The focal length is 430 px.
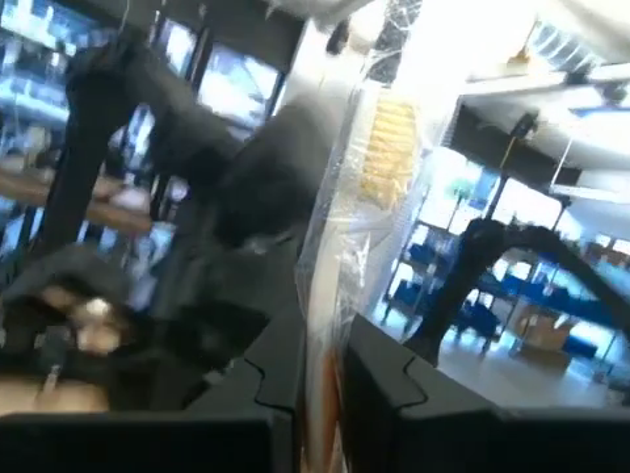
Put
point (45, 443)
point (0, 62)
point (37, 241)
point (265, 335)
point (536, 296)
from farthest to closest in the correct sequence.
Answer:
1. point (536, 296)
2. point (0, 62)
3. point (37, 241)
4. point (265, 335)
5. point (45, 443)

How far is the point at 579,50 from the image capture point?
3.152 meters

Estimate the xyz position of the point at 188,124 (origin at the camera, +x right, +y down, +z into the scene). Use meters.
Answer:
(-0.090, -0.080, 0.296)

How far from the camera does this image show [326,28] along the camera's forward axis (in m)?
4.144

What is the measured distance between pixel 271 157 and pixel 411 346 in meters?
0.564

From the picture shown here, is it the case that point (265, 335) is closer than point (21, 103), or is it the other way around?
point (265, 335)

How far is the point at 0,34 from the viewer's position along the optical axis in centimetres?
341.1

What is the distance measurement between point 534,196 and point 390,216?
18.855 feet

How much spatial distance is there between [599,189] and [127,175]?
16.649 feet

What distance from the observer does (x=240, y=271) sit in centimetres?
23.8

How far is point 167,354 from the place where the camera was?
219 millimetres

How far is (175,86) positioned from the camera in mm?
372

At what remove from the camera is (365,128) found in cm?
9.1

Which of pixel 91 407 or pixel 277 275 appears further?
pixel 91 407

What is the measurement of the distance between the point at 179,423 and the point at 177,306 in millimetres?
209

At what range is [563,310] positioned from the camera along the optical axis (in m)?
4.785

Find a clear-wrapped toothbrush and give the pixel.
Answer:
(376,170)

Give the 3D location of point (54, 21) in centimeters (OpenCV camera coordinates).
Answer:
(-227.1, -187.5, 350.3)
